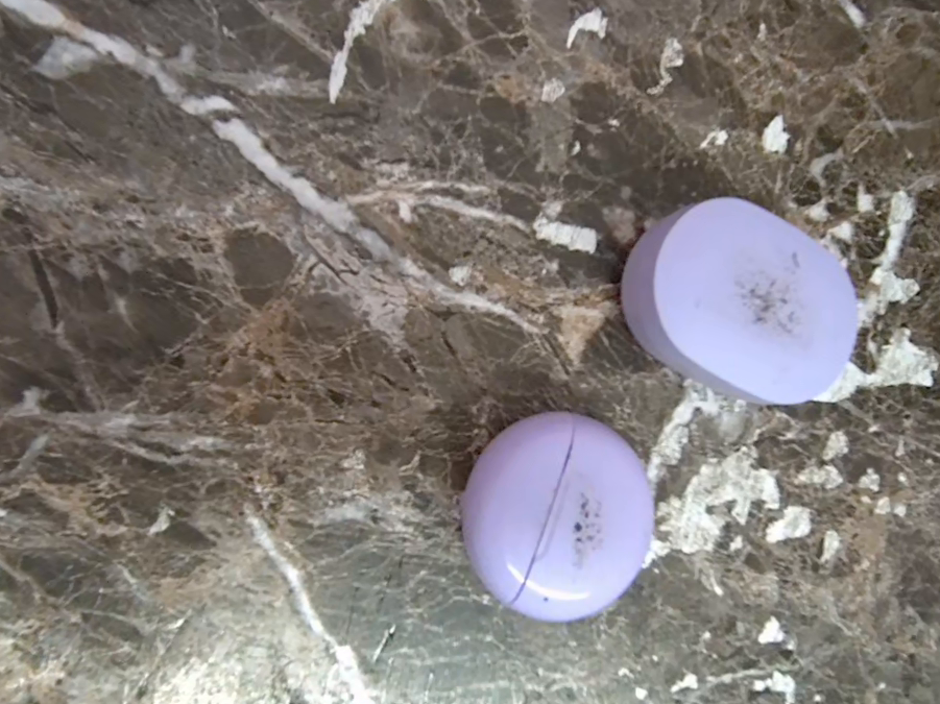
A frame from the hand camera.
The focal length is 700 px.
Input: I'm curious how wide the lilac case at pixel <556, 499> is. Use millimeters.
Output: 48mm
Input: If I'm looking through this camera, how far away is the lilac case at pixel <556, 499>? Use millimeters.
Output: 170mm
